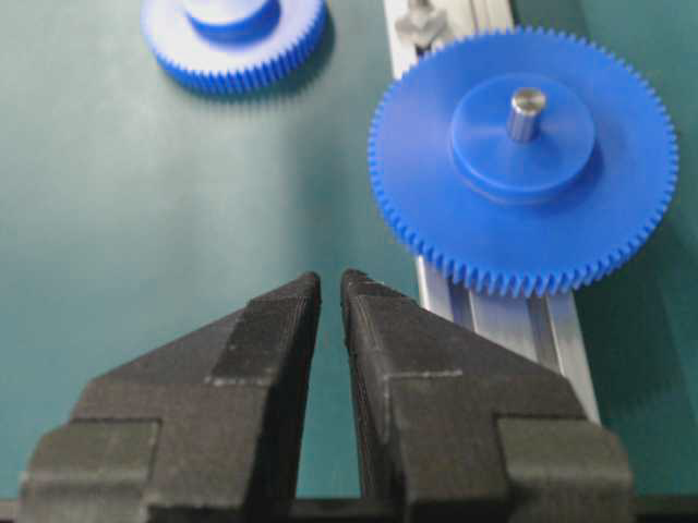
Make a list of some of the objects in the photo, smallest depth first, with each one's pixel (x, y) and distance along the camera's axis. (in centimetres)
1. metal peg: [527, 104], 25.4 cm
2. blue plastic gear: [561, 210], 26.6 cm
3. metal rail: [546, 331], 27.7 cm
4. blue plastic gear: [215, 47], 36.6 cm

